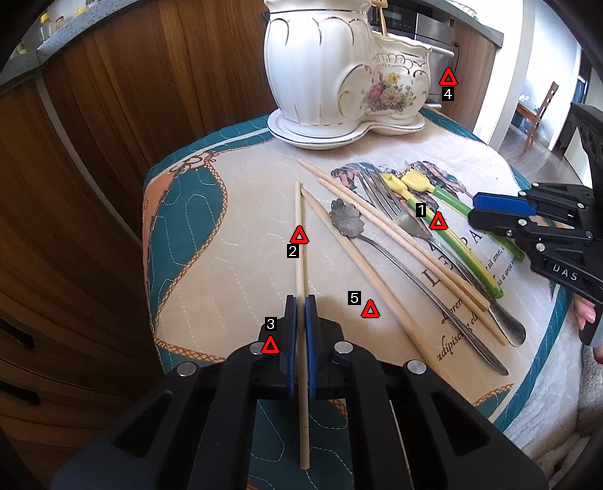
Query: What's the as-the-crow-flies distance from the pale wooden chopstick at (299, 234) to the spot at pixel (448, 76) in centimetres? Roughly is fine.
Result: 87 centimetres
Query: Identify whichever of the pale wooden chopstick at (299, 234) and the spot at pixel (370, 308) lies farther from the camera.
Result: The pale wooden chopstick at (299, 234)
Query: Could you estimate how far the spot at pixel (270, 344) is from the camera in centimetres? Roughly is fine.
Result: 8 centimetres
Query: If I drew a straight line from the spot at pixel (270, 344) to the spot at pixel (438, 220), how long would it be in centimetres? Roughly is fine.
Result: 15 centimetres
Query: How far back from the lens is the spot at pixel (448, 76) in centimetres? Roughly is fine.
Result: 52 centimetres
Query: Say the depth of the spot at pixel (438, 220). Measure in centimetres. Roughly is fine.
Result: 16 centimetres
